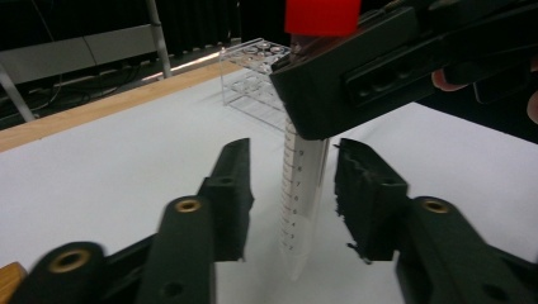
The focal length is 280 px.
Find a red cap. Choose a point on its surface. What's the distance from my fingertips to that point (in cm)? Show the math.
Where the fingertips would meet: pixel (292, 170), depth ≈ 11.4 cm
Red cap: pixel (316, 17), depth ≈ 7.3 cm
Forward = object depth - fingertip depth = 7.3 - 11.4 = -4.1 cm
Right of the fingertips ≈ 0.3 cm
Down from the fingertips ≈ -4.4 cm
Distance = sqrt(forward^2 + right^2 + down^2) = sqrt((-4.1)^2 + 0.3^2 + (-4.4)^2) = 6.0 cm
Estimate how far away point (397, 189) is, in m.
0.072
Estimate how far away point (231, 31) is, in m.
2.426
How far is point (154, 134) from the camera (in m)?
0.327
